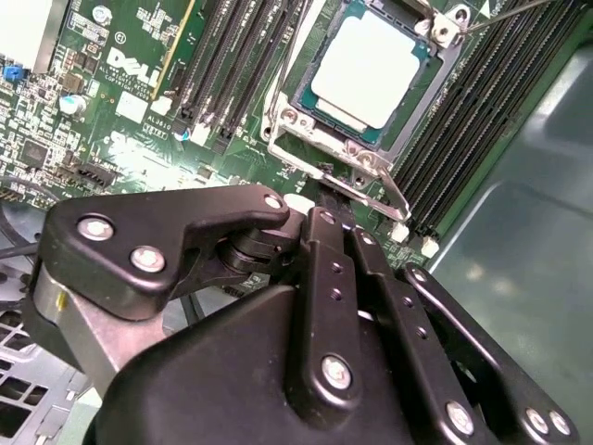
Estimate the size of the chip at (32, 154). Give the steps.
Actual size ≈ 1.1 cm
Opposite edges: (22, 151), (44, 158)
Size in pixels = √((44 − 22)² + (158 − 151)²) = 23 px
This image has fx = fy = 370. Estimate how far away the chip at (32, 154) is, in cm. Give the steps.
Depth = focal length × actual size ÷ size in pixels = 370 × 1.1 ÷ 23 = 17.7 cm
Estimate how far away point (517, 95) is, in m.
0.190
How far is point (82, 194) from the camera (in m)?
0.198
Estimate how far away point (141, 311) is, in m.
0.068
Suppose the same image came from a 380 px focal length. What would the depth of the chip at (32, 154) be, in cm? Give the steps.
Depth = focal length × actual size ÷ size in pixels = 380 × 1.1 ÷ 23 = 18.2 cm
